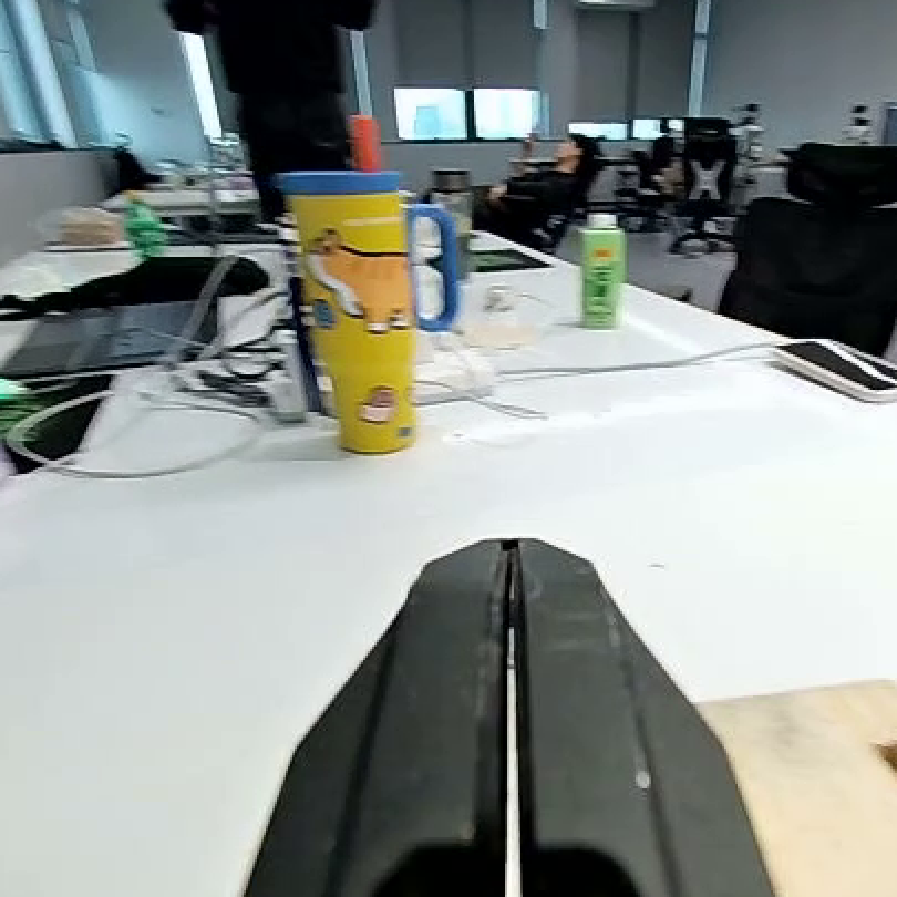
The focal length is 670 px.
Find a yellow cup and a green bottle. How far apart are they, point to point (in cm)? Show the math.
Yellow cup: pixel (357, 271), depth ≈ 49.2 cm
Green bottle: pixel (603, 242), depth ≈ 87.7 cm
Offset in the image plane ≈ 29.7 cm
Depth offset = 87.7 − 49.2 = 38.5 cm
Total distance = √(offset in the image plane² + depth offset²) = √(29.7² + 38.5²) = 48.6 cm
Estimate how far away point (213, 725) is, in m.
0.30
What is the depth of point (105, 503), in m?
0.49
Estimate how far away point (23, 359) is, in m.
0.80
